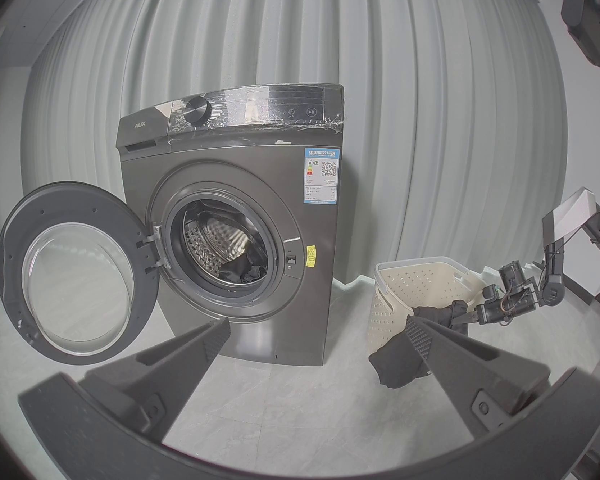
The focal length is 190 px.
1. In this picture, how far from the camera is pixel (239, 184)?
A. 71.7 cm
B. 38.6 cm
B
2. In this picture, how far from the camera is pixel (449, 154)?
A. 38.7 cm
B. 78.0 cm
B
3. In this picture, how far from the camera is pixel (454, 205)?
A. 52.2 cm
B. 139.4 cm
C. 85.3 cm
C
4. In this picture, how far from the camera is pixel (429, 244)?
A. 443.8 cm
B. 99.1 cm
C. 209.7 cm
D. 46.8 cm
B
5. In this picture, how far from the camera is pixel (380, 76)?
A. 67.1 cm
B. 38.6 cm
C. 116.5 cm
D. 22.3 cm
A
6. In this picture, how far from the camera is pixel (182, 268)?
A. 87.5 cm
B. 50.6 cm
B
